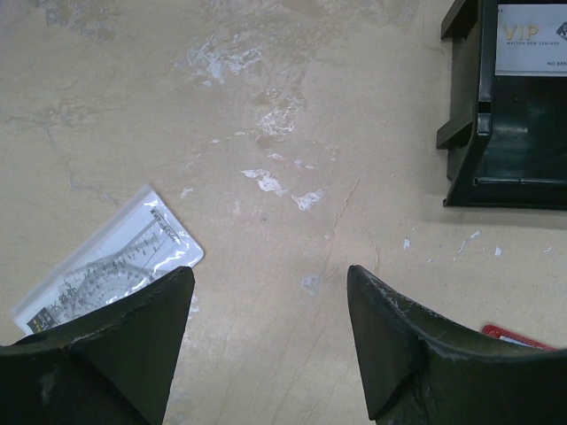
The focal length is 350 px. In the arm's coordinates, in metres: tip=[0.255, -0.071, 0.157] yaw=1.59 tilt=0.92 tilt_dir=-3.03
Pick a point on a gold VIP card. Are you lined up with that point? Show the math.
Gold VIP card: pixel (532, 30)
Spot straight below the gripper: (297, 258)
Gap right in the image ≈ 0.187 m
Gap up in the image ≈ 0.178 m
Image right, in the arm's axes = (cos(yaw), sin(yaw)) = (cos(1.59), sin(1.59)) = (-0.019, 1.000)
Image up, in the arm's axes = (-sin(yaw), cos(yaw)) = (-1.000, -0.019)
Move = gap right × image right + gap up × image up = 0.187 × (-0.019, 1.000) + 0.178 × (-1.000, -0.019) = (-0.182, 0.184) m
Goal = tip + move = (0.255, -0.071) + (-0.182, 0.184) = (0.073, 0.113) m
Distance to move = √((-0.182)² + 0.184²) = 0.259 m
Lined up (within 0.02 m)? 0.259 ≥ 0.02, so no
